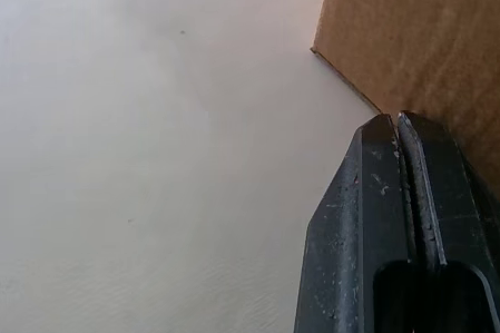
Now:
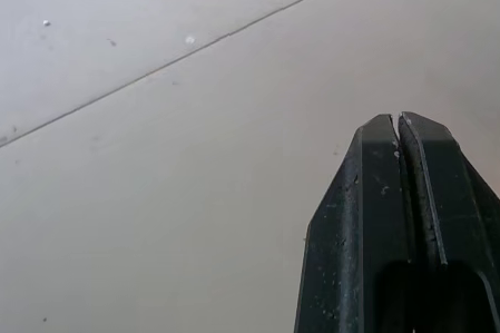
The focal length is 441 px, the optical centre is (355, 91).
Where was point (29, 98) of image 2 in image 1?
out of view
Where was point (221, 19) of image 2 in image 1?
out of view
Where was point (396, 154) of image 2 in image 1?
on the gripper
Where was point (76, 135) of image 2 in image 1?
out of view
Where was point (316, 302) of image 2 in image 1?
on the gripper
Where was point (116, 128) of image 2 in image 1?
out of view
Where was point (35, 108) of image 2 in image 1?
out of view
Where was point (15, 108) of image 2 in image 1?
out of view
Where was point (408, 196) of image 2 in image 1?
on the gripper
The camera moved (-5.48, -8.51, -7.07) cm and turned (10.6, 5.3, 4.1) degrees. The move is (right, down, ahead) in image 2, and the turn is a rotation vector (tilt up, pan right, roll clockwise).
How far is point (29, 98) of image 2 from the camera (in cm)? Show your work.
Same point in image 1: out of view, so can't triangulate
Depth by eye: about 20.0 cm
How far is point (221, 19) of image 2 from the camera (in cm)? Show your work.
Same point in image 1: out of view, so can't triangulate
Depth by eye: about 27.0 cm
